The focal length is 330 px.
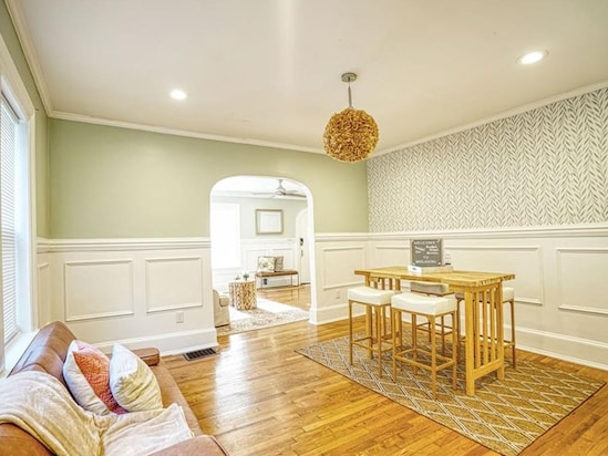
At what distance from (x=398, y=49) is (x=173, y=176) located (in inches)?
108

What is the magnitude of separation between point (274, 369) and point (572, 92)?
3859 millimetres

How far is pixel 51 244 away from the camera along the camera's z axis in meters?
3.19

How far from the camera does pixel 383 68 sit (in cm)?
260

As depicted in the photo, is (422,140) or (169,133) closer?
(169,133)

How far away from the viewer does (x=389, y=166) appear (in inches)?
199

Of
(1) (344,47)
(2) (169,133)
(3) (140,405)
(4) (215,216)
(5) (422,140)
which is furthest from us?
(4) (215,216)

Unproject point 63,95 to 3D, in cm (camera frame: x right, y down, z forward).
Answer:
(-214, -118, 289)

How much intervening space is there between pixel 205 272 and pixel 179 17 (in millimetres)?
2793

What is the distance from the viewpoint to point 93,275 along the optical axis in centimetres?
342

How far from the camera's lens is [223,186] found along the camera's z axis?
7.46 metres

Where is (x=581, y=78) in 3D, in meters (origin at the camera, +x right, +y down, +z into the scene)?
(2.39, -1.29, 2.91)

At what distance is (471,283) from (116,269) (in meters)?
3.44

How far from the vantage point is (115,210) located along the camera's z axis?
354cm

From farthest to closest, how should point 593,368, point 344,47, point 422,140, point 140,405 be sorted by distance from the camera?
point 422,140, point 593,368, point 344,47, point 140,405

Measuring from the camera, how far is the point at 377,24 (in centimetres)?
207

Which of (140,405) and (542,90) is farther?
(542,90)

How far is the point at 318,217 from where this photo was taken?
4.93 meters

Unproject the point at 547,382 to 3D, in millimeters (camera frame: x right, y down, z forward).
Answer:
(2000, 1273, 2764)

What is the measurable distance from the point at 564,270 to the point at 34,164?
4.76 metres

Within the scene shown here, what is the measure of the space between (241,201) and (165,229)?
15.1 feet

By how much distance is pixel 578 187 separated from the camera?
319cm

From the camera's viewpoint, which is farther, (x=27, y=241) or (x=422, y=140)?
(x=422, y=140)
